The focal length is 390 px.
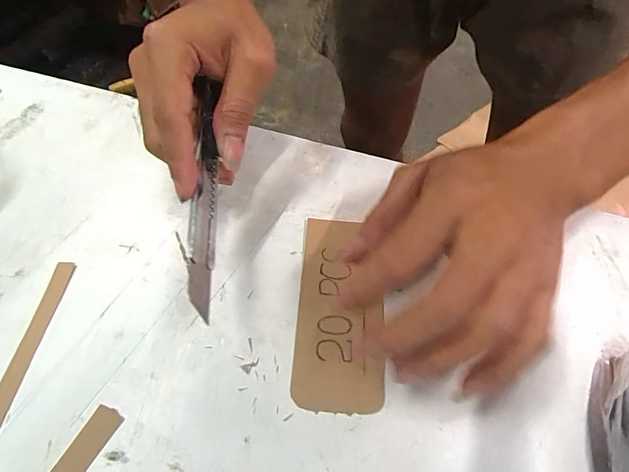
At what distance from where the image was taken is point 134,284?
0.244 metres

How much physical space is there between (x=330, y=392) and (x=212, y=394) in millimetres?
61

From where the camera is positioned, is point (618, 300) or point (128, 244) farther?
point (128, 244)

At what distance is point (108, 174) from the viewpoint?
30.2cm

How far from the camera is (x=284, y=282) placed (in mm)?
240

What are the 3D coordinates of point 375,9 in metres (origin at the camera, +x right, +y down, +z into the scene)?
(0.075, -0.281, 0.481)

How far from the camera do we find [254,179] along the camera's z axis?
11.28 inches

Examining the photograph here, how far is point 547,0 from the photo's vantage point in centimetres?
39.2

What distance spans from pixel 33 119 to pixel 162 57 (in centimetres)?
22.0

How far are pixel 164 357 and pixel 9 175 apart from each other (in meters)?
0.215

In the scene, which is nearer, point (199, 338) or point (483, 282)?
point (483, 282)

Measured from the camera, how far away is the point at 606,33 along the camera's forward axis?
1.266ft

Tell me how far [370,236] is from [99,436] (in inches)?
6.61

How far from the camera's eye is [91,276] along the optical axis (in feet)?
0.810

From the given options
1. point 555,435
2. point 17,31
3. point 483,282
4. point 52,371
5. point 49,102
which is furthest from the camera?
point 17,31

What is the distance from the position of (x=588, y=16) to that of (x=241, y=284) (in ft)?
1.391

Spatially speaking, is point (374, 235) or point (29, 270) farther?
point (29, 270)

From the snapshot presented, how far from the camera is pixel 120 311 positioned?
0.234m

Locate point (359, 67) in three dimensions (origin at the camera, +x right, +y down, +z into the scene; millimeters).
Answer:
(64, -242, 559)

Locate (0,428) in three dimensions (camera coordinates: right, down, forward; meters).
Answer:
(-0.160, 0.097, 0.200)

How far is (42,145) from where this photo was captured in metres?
0.326

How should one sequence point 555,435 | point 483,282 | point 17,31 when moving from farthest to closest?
point 17,31
point 555,435
point 483,282

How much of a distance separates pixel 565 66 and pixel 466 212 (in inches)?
14.16
